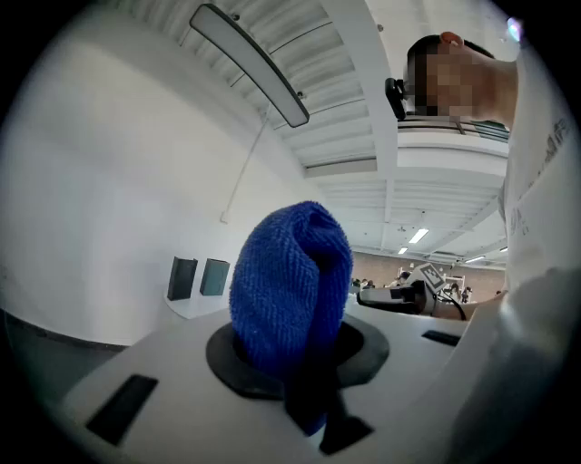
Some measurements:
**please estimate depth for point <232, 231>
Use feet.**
4.0

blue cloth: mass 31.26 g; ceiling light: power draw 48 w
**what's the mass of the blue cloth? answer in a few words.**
31.26 g

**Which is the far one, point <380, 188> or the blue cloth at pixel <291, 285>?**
point <380, 188>

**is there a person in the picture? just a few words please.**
yes, on the right side

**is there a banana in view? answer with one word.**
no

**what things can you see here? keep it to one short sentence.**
a blue cloth, a person in a white top, a ceiling light, and two dark upright panels by a white wall.

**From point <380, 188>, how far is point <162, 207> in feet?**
9.0

